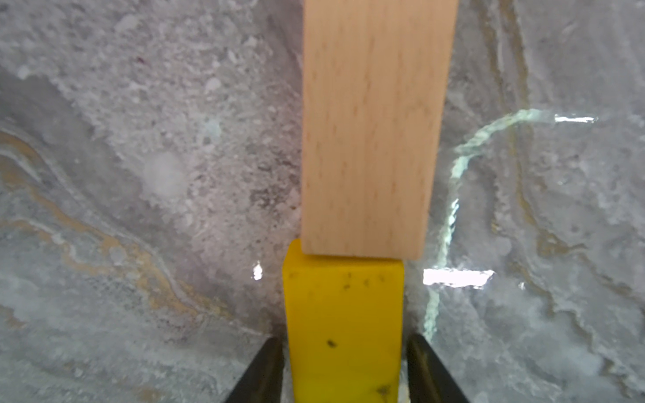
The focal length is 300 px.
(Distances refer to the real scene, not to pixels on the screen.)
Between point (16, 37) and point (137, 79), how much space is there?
0.093 ft

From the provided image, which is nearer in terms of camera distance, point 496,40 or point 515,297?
point 496,40

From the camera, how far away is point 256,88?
0.240 feet

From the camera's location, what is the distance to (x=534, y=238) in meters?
0.082

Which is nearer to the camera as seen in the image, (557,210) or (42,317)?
(557,210)

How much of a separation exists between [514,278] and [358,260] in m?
0.051

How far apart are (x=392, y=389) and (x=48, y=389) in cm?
11.5

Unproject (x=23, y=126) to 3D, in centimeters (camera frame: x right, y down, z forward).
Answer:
(-7.6, -1.8, 8.1)

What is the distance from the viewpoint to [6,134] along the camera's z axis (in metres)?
0.082

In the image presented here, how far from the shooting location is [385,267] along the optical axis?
0.073 m

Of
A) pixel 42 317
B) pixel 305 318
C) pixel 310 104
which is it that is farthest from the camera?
pixel 42 317

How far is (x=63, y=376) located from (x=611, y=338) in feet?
0.593

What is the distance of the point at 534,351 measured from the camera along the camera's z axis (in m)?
0.095

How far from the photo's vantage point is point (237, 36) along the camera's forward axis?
6.9 centimetres

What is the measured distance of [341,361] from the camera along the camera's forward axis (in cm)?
8.4

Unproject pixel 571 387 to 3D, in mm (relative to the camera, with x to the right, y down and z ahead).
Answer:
(86, 60, 100)

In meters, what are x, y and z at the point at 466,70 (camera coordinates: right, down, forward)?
(0.035, -0.030, 0.068)

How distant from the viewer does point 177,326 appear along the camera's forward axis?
3.93 inches

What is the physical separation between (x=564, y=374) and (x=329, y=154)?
0.109 metres

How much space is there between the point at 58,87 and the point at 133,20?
26 mm

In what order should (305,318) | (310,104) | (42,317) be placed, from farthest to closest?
(42,317), (305,318), (310,104)

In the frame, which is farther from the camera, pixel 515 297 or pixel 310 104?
pixel 515 297

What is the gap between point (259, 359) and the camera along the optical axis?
0.283 feet
